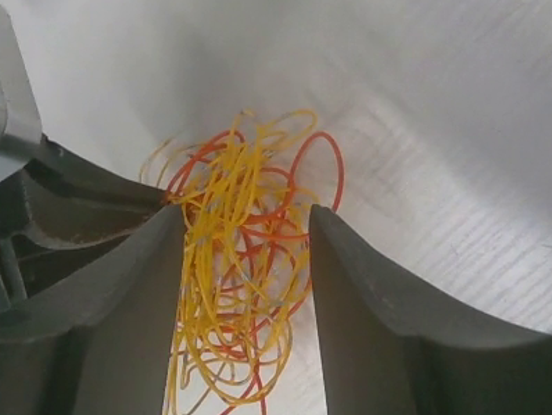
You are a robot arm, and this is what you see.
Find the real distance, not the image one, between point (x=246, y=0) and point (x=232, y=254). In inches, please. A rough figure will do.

4 in

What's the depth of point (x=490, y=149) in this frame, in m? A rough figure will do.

Roughly 0.18 m.

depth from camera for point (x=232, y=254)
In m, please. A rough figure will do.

I'd say 0.22 m.

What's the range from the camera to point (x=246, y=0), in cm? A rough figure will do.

It's about 22 cm away.

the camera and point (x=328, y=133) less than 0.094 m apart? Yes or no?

no

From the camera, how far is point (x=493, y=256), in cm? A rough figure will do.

The camera is 19 cm from point (x=493, y=256).

